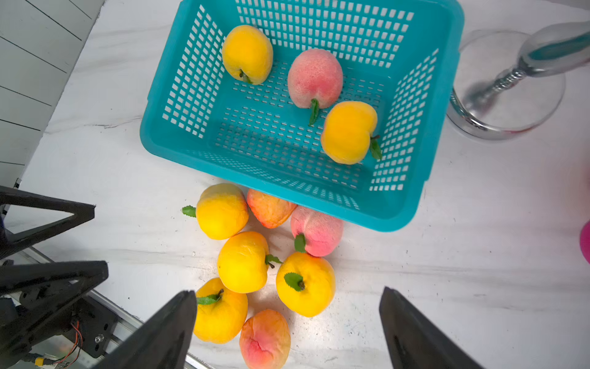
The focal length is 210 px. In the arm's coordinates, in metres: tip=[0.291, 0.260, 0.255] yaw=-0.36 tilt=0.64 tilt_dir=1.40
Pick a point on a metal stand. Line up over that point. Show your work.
Metal stand: at (511, 80)
Going straight down, the gripper lands at: (307, 250)
Offset right in the picture ≈ 0.274 m
Offset up in the picture ≈ 0.212 m
Picture right, in the arm's axes = (cos(yaw), sin(yaw)) = (cos(-0.36), sin(-0.36)) = (0.936, -0.352)
Picture up, in the arm's axes = (-sin(yaw), cos(yaw)) = (0.352, 0.936)
Move = offset right × picture right + offset up × picture up = 0.274 × (0.936, -0.352) + 0.212 × (0.352, 0.936) = (0.331, 0.102) m
New position = tip + move = (0.291, 0.260) + (0.331, 0.102) = (0.622, 0.362) m
Distance to move = √(0.331² + 0.102²) = 0.346 m
Already lined up (within 0.02 m)? 0.346 ≥ 0.02, so no
